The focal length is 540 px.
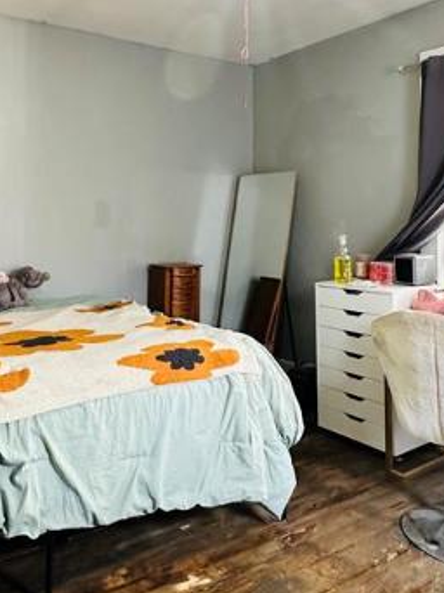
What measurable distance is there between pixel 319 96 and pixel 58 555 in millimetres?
3432

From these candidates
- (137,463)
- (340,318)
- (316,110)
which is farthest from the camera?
(316,110)

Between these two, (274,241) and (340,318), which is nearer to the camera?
(340,318)

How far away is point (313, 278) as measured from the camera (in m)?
4.32

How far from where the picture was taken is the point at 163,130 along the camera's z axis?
4087mm

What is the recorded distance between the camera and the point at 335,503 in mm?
2683

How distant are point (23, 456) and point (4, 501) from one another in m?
0.15

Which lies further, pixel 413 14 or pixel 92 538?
pixel 413 14

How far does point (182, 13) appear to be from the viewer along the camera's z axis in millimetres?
3304

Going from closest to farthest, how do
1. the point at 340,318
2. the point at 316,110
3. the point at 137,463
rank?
1. the point at 137,463
2. the point at 340,318
3. the point at 316,110

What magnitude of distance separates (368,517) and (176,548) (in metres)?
0.86

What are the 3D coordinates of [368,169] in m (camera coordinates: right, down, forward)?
(0.98, -0.91, 3.81)

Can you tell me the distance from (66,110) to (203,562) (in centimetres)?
286

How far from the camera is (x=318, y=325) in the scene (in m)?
3.55

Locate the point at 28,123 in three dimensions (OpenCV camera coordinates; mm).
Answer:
(-1328, -1187, 3373)

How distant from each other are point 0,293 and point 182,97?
7.14 ft

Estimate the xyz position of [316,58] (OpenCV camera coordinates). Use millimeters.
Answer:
(700, -1836, 4017)

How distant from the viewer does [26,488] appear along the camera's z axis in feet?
5.69

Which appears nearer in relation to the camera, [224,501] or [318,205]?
[224,501]

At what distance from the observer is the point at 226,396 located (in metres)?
2.20

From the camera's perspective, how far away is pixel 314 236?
13.9 feet

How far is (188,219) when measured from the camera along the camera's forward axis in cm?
434

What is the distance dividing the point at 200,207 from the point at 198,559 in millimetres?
2815
